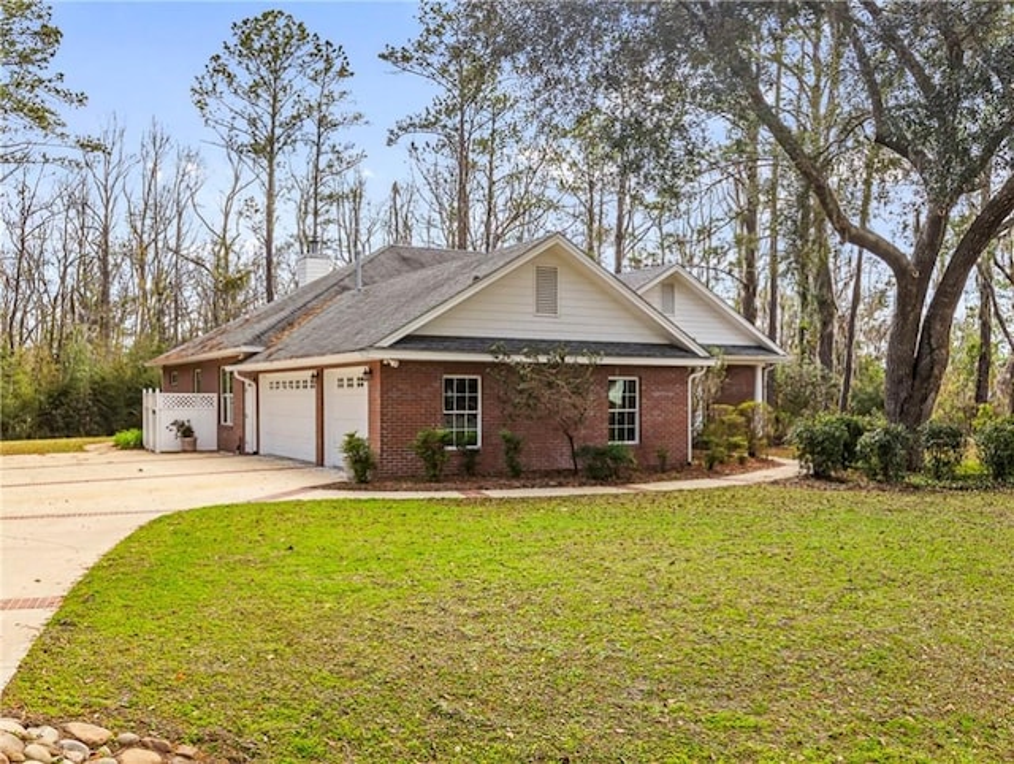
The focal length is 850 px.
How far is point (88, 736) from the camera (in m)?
4.164
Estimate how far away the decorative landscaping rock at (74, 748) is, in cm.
401.6
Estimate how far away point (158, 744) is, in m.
4.102
